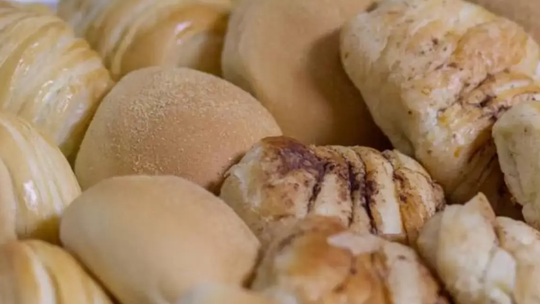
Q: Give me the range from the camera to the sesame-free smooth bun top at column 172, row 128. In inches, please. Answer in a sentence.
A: The z-distance from the camera to the sesame-free smooth bun top at column 172, row 128 is 25 in.
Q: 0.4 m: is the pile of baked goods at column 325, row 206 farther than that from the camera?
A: yes
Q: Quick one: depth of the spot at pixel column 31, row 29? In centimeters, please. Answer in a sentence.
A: The distance from the camera to the spot at pixel column 31, row 29 is 67 cm.
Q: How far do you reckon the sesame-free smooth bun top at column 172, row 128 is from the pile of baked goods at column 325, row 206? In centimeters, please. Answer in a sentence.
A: Measured point to point, the sesame-free smooth bun top at column 172, row 128 and the pile of baked goods at column 325, row 206 are 6 cm apart.
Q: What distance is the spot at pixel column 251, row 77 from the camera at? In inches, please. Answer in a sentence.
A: The spot at pixel column 251, row 77 lies at roughly 26 in from the camera.
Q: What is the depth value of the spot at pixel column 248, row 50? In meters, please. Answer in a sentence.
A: Seen from the camera, the spot at pixel column 248, row 50 lies at a depth of 0.67 m.
